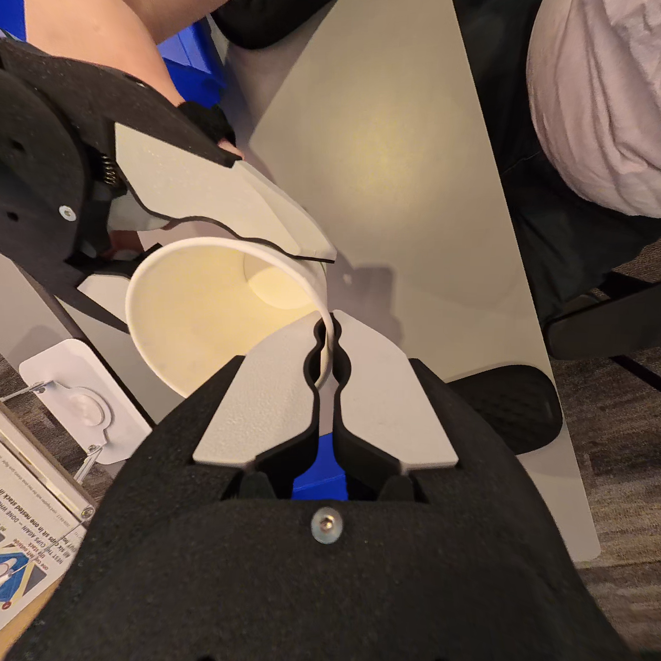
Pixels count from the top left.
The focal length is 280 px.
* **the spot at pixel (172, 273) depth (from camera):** 5 inches
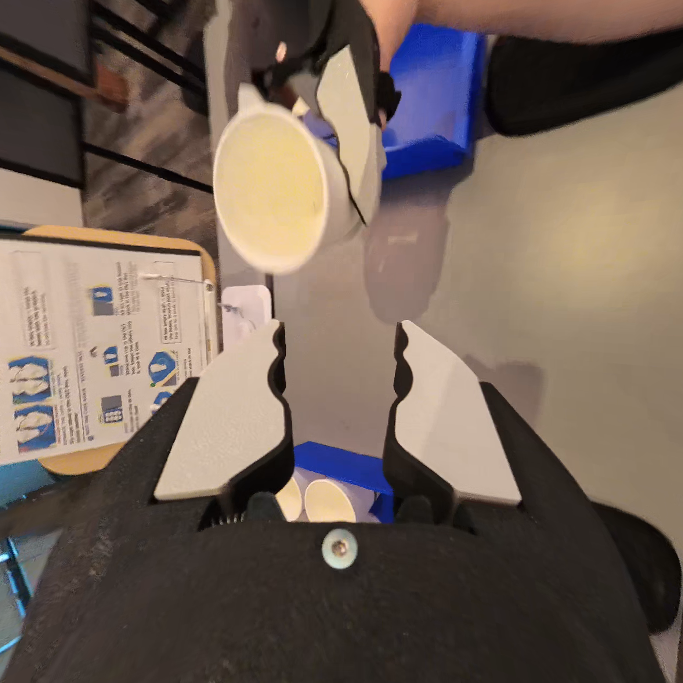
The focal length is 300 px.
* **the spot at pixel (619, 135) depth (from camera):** 12 inches
